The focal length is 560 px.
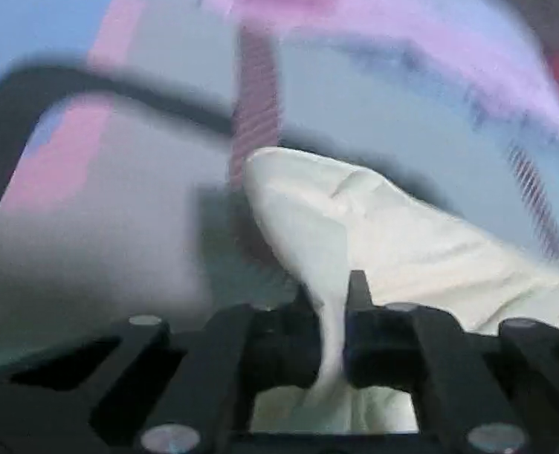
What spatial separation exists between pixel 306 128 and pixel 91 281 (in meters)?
0.154

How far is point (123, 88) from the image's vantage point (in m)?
0.237

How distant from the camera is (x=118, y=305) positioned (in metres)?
0.181

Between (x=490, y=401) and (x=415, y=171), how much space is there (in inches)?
10.53

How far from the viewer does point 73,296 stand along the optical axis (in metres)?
0.175

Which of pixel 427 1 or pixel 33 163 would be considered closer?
pixel 33 163

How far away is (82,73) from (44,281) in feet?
0.339

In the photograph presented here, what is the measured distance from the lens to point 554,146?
0.520m

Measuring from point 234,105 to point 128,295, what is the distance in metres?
0.124

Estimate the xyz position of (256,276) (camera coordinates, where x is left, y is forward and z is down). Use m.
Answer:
(0.009, 0.219, 0.020)

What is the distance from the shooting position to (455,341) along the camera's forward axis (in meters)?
0.092

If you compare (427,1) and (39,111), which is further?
(427,1)

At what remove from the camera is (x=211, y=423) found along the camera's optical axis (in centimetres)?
6.9

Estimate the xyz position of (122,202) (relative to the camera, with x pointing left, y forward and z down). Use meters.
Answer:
(0.060, 0.205, -0.008)

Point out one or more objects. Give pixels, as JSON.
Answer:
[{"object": "large garment", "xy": [467, 262]}]

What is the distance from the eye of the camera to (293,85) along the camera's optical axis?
1.014 ft

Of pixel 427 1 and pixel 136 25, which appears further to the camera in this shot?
pixel 427 1

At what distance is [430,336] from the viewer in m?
0.095
